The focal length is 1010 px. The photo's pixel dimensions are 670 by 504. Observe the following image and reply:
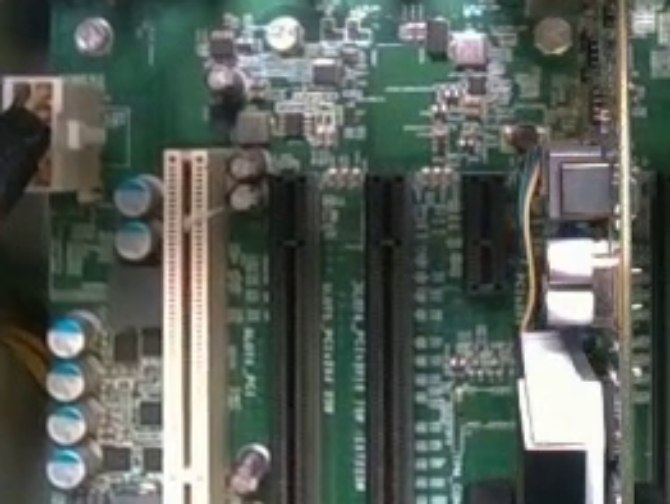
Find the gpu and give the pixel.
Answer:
[584,356]

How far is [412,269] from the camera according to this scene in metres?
0.222

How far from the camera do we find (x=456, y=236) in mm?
220

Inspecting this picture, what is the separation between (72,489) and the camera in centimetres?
23.4

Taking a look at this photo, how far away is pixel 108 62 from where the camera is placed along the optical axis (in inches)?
8.97

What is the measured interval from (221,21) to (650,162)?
0.326 ft

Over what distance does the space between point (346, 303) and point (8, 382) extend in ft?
0.242

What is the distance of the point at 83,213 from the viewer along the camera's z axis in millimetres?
231

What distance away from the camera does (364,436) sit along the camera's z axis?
0.743 feet

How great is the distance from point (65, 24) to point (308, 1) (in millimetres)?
54

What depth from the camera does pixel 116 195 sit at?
22.5 centimetres

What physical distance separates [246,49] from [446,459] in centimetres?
10.0

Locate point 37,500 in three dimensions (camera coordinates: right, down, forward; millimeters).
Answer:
(-63, 53, 237)

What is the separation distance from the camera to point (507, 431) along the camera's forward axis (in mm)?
222

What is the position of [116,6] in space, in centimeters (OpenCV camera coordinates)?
(-4.8, -5.4, 22.7)
